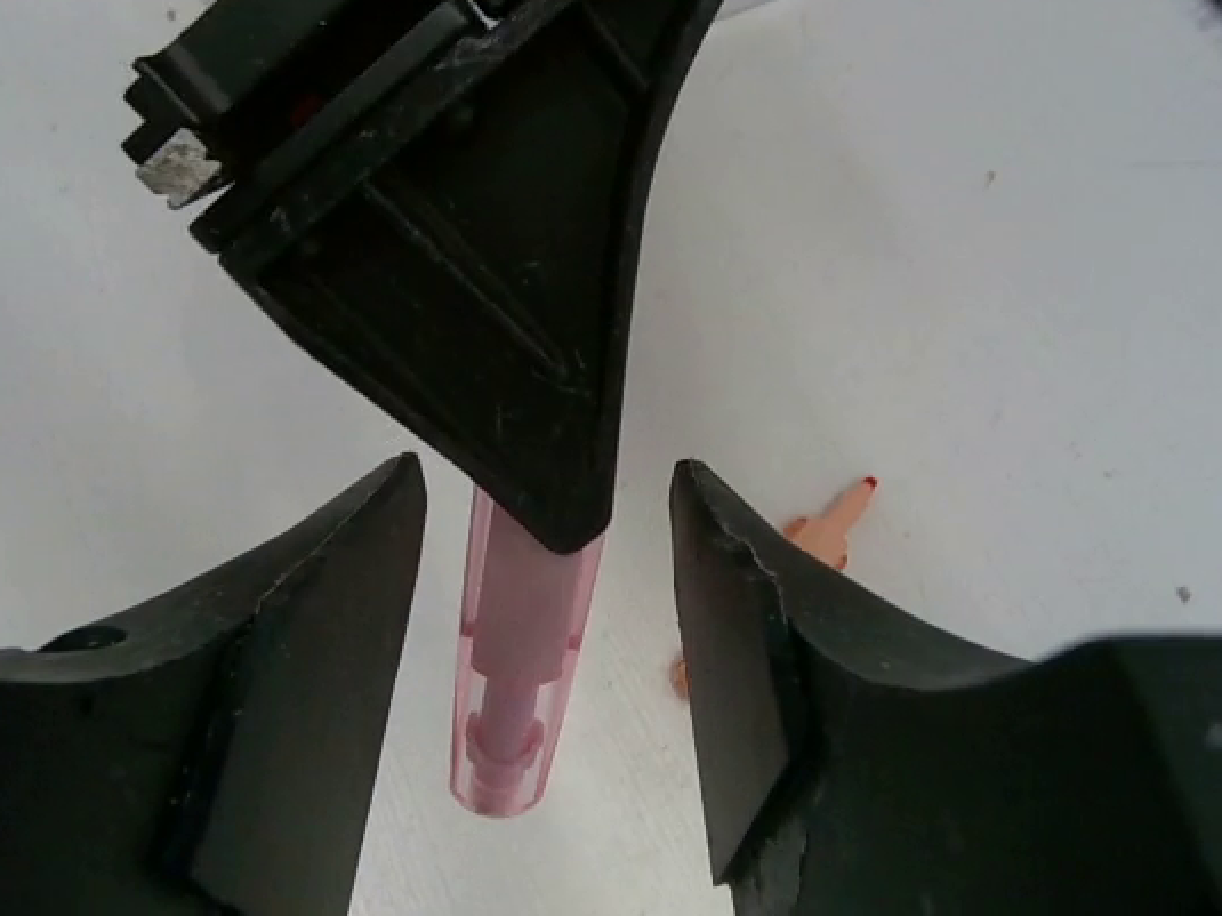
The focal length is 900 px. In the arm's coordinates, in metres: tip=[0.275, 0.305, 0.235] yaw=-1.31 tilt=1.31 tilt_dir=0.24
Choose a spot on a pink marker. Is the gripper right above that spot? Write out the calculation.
Pink marker: pixel (528, 595)
Where the gripper would land: (544, 490)
Gap right in the picture ≈ -0.002 m
Gap up in the picture ≈ -0.014 m
Picture right, in the arm's axes = (cos(yaw), sin(yaw)) = (cos(-1.31), sin(-1.31)) = (0.258, -0.966)
Picture up, in the arm's axes = (-sin(yaw), cos(yaw)) = (0.966, 0.258)
Move = gap right × picture right + gap up × picture up = -0.002 × (0.258, -0.966) + (-0.014) × (0.966, 0.258) = (-0.014, -0.002) m
Target = tip + move = (0.275, 0.305) + (-0.014, -0.002) = (0.261, 0.303) m
Distance to move = √((-0.014)² + (-0.002)²) = 0.014 m
Lined up (within 0.02 m)? 0.014 < 0.02, so yes
